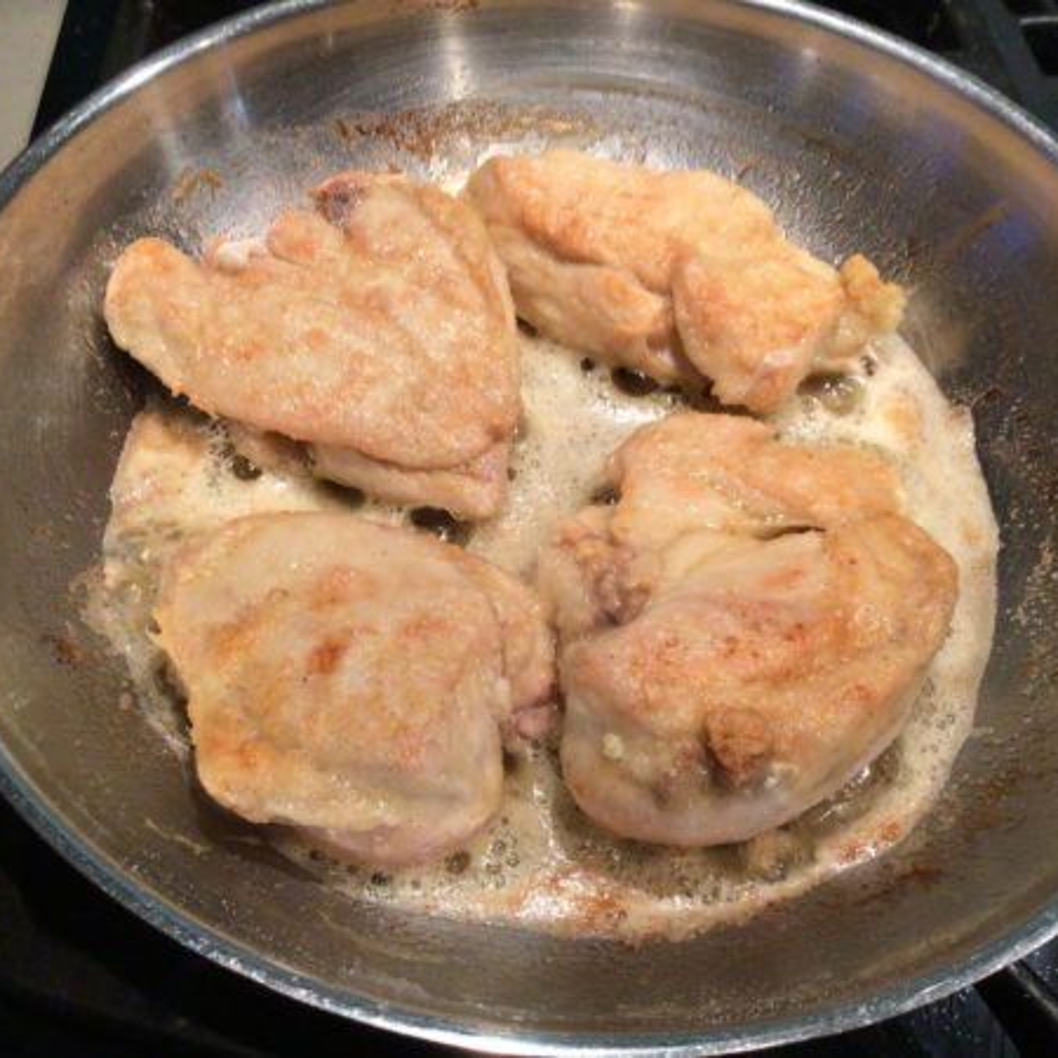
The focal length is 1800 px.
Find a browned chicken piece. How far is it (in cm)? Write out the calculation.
Location: (673, 273)
Opposite edges: (466, 193), (889, 330)
Size in the image = √((889 - 466)² + (330 - 193)²) = 445 px
Actual size ≈ 10.5 cm
Distance from the camera = focal length · actual size / size in the image = 1800 · 10.5 / 445 = 42.5 cm
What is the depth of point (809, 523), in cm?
39.4
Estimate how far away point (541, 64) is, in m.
0.463
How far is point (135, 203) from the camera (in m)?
0.435
